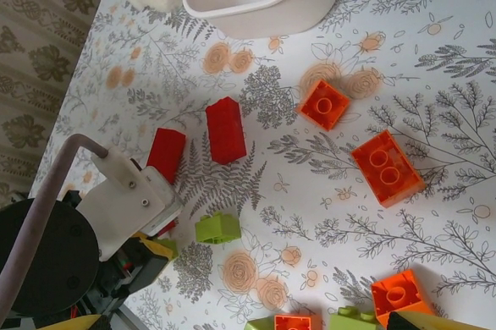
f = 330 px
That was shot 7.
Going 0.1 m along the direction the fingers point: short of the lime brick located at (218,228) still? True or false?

true

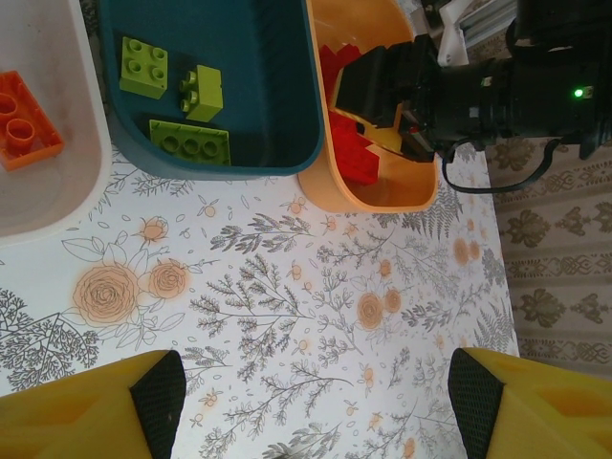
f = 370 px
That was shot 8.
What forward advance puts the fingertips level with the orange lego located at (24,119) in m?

0.156 m

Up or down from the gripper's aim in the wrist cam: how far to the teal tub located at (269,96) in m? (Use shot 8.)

0.032 m up

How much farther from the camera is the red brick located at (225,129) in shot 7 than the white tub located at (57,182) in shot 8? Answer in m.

0.098 m

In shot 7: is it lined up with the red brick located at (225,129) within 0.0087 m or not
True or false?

false

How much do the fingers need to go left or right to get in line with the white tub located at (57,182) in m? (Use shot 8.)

0.165 m left

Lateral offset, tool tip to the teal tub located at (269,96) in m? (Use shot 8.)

0.041 m left

